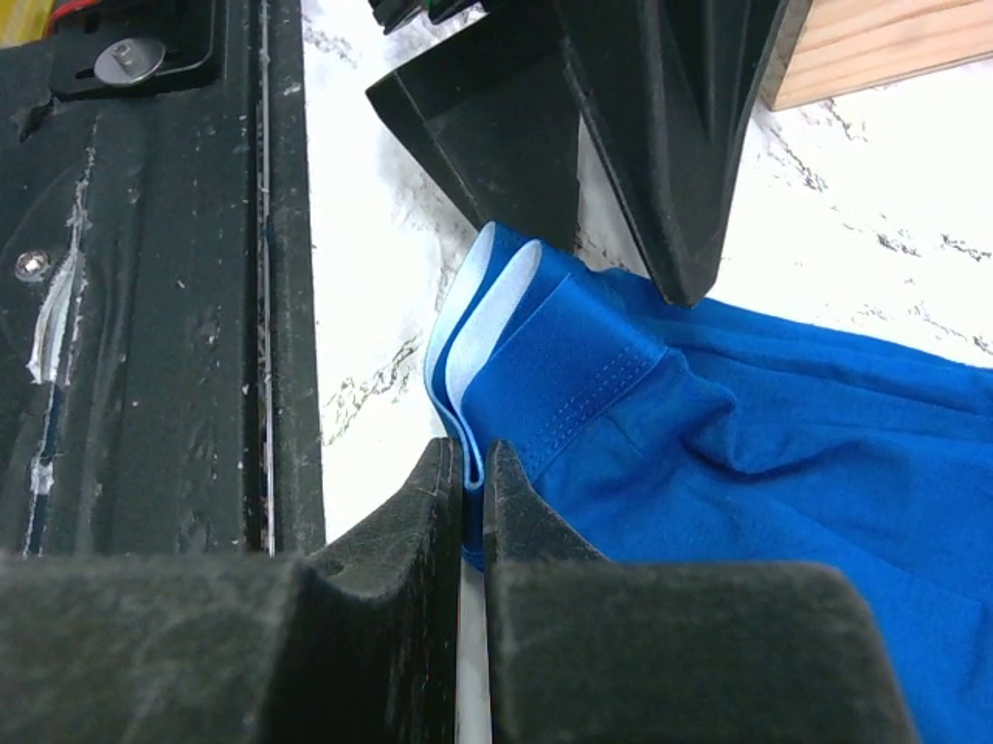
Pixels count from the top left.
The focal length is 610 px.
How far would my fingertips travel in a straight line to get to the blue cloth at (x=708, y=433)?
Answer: Roughly 5.6 cm
